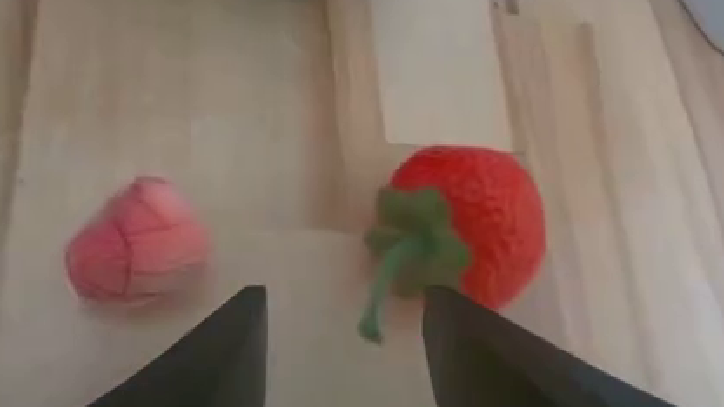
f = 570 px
Camera-to-point at x=28, y=0 range? Use inches. A rough figure will do. Leave out the unit.
=> 5
For this image, determine the depth of the point at x=448, y=93. Use inches. A rough figure will do. Leave out the unit.
=> 7
What is the distance between the camera and the point at x=714, y=176? Use inches. A rough figure will do. Leave out the unit.
=> 8
Distance, the point at x=448, y=93 to the point at x=714, y=176? Use inches. A rough figure will do. Leave out the unit.
=> 4
What distance is the point at x=185, y=86 from the camera at? Use inches. A rough figure will do. Leave out the unit.
=> 6
Seen from the camera, which is farther off, the point at x=608, y=293 or the point at x=18, y=317?
=> point at x=608, y=293
What's the distance from my viewpoint to the point at x=597, y=329? Use inches. A rough figure will do. Leave out the unit.
=> 6
